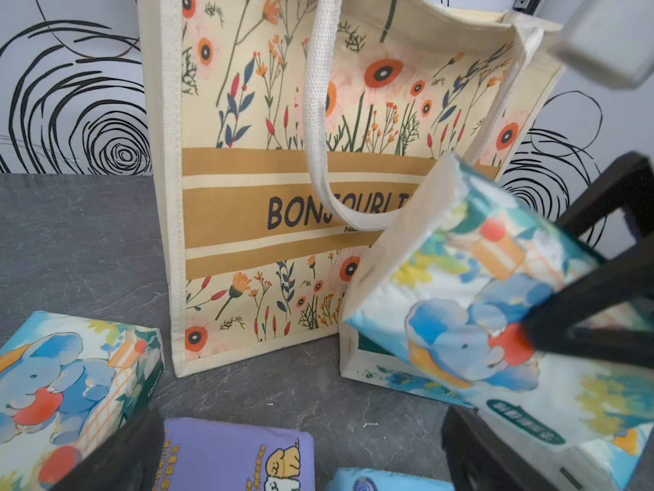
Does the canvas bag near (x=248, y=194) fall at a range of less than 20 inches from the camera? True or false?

True.

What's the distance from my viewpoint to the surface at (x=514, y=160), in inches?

28.9 inches.

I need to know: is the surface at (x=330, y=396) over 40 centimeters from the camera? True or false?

False.

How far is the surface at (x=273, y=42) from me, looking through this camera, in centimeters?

19.9 centimeters.

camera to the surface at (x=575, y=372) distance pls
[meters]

0.152 meters.

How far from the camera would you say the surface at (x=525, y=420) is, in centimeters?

17.0 centimeters.

